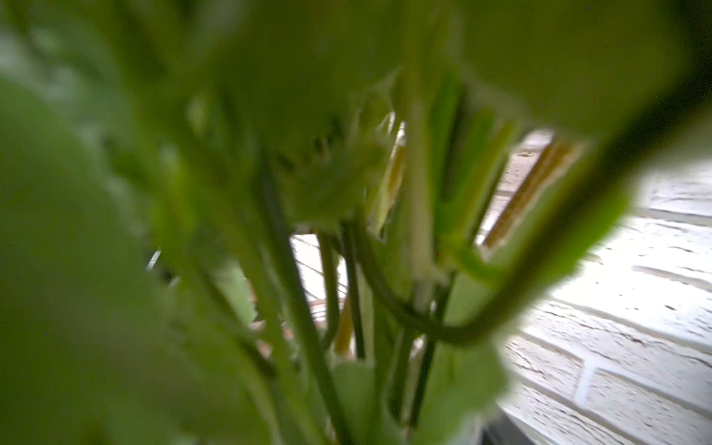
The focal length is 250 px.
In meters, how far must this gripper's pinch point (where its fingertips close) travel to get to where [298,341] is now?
0.034

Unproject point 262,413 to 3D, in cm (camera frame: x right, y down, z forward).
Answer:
(-2.1, 4.8, 6.5)

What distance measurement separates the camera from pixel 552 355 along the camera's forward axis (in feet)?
0.839

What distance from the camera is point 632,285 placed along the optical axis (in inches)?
8.60

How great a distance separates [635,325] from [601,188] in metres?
0.294

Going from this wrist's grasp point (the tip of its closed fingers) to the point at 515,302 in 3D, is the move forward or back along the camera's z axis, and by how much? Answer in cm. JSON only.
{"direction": "back", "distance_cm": 4.4}

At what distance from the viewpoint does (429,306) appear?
0.204ft

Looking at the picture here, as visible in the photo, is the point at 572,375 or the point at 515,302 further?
the point at 572,375

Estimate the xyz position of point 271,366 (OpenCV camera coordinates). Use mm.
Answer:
(-24, 49, 88)

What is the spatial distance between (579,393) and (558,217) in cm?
32.1

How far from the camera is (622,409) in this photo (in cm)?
22.5

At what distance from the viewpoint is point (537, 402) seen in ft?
0.866

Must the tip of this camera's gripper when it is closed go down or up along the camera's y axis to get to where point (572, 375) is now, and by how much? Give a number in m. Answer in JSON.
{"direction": "down", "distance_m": 0.096}

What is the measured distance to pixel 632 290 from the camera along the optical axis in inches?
8.62

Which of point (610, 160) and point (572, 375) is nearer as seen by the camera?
point (610, 160)

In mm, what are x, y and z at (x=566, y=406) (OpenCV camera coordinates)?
(226, 177, 249)

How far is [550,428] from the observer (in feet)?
0.844

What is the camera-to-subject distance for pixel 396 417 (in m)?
0.074

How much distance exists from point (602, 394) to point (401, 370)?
30.3 cm

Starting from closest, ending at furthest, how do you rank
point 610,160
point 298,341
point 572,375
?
point 610,160
point 298,341
point 572,375

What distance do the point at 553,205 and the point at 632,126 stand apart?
0.015 meters

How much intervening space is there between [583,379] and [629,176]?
0.315 meters

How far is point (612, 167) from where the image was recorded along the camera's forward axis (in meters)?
0.041

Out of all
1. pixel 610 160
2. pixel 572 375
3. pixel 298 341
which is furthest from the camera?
pixel 572 375

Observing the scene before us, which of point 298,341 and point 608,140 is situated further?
point 298,341

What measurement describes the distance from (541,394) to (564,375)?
0.032 metres

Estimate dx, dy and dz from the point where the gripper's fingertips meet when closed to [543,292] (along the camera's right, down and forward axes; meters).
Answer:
(0.046, -0.035, -0.039)
